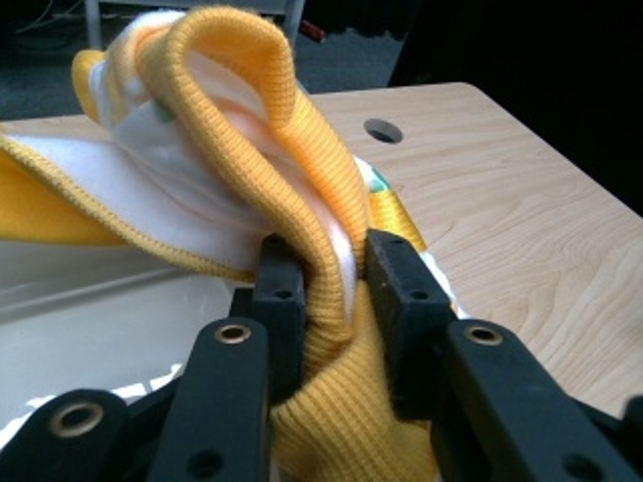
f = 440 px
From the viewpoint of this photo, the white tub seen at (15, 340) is 242 millimetres away.
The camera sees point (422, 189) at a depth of 471 millimetres.
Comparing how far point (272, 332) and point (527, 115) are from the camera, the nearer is point (272, 332).
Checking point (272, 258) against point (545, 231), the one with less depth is point (272, 258).
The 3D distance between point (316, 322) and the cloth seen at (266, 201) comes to 28 millimetres.
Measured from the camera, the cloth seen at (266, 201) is 92 millimetres away.
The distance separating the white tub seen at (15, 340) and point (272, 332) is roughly 241 millimetres.
